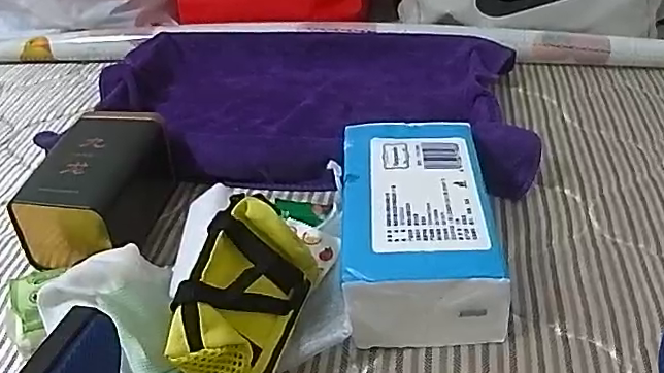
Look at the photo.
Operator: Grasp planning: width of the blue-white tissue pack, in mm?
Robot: 85
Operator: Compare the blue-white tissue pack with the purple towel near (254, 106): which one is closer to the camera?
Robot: blue-white tissue pack
